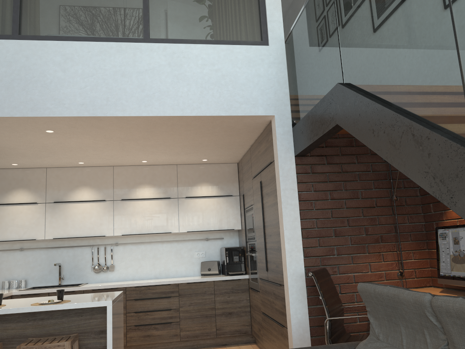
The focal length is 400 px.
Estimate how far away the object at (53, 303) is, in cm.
332.5
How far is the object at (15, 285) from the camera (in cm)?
526.7
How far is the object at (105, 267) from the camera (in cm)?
552.1
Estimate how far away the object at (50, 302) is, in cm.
328.5
